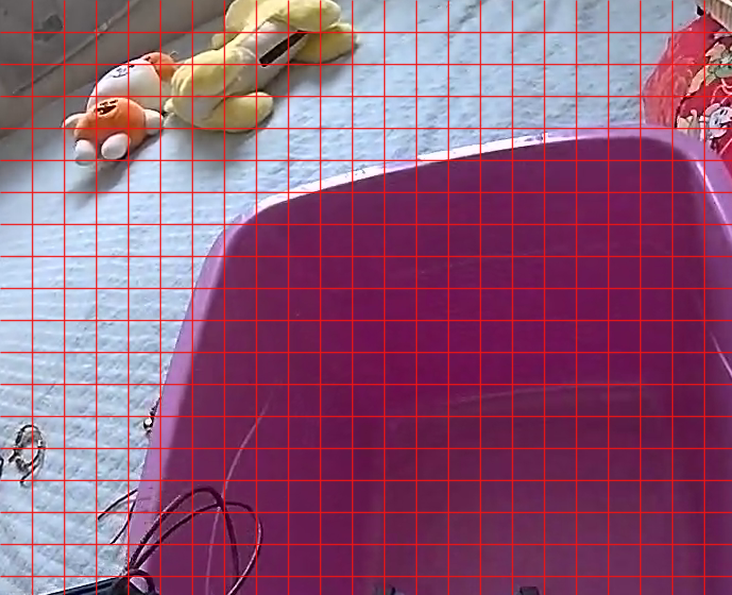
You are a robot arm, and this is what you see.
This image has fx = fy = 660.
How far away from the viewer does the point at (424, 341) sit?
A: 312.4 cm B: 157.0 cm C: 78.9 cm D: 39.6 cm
D
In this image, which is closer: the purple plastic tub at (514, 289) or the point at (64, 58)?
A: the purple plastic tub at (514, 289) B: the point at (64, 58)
A
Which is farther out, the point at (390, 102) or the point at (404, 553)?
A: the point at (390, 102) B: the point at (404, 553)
A
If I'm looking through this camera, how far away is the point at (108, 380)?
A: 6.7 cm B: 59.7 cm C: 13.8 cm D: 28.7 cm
B
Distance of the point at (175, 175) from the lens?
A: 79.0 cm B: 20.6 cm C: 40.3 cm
A
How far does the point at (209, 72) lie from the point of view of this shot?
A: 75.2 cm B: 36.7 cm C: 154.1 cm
A
